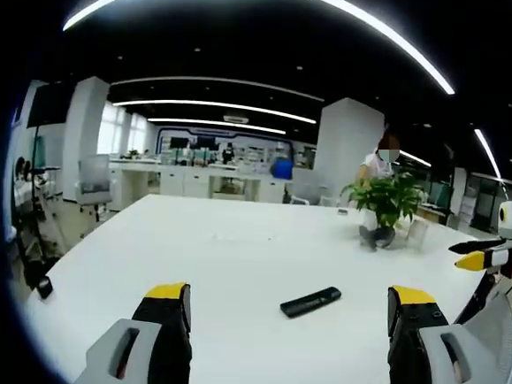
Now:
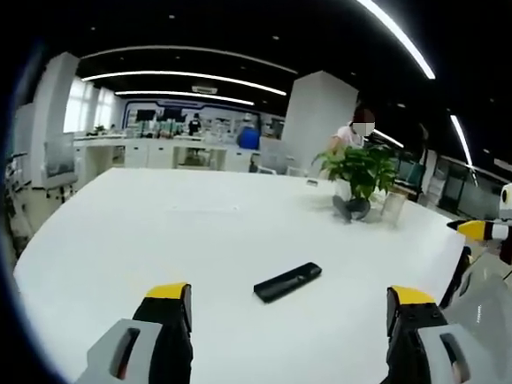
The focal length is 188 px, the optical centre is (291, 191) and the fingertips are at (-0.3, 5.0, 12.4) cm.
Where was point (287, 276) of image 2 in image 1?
[310, 298]
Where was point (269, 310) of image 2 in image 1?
[291, 326]
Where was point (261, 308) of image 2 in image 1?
[283, 324]
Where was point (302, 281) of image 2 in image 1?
[323, 302]
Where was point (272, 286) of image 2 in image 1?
[297, 305]
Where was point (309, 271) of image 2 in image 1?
[330, 294]
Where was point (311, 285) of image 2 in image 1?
[331, 306]
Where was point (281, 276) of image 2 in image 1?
[305, 297]
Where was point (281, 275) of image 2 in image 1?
[305, 297]
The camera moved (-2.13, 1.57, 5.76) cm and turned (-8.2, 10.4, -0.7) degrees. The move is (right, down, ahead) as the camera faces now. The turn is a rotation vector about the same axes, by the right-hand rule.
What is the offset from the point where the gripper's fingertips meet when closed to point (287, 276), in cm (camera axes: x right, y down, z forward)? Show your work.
Match in image 1: (310, 298)
Lens distortion: too large to triangulate
Depth ≈ 32.7 cm
Right of the camera ≈ -0.7 cm
Down from the camera ≈ 15.9 cm
From the fingertips = (right, down, depth) - fingertips = (-0.7, 15.9, 32.7) - (-0.3, 5.0, 12.4) = (-0.4, 10.9, 20.3) cm
Would the fingertips close on that exact spot? no
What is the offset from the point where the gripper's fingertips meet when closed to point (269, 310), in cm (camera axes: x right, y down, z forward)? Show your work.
Match in image 1: (291, 326)
Lens distortion: too large to triangulate
Depth ≈ 25.6 cm
Right of the camera ≈ -3.6 cm
Down from the camera ≈ 18.9 cm
From the fingertips = (right, down, depth) - fingertips = (-3.6, 18.9, 25.6) - (-0.3, 5.0, 12.4) = (-3.3, 13.9, 13.2) cm
Would the fingertips close on that exact spot? no
